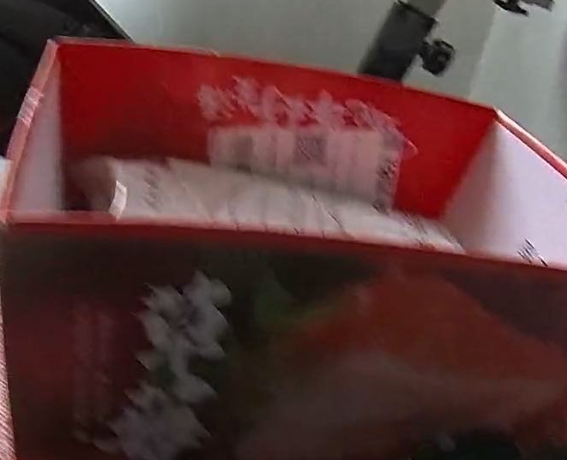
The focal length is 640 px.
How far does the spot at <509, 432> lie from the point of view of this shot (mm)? 272 millimeters, roughly.
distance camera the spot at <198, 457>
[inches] Estimated at 9.2 inches.
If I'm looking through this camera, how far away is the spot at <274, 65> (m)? Around 0.391 meters.
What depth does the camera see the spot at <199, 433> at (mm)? Looks like 228 millimeters.
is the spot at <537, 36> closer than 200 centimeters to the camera Yes.
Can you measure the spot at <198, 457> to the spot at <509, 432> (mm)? Roughly 144 millimeters in a straight line.
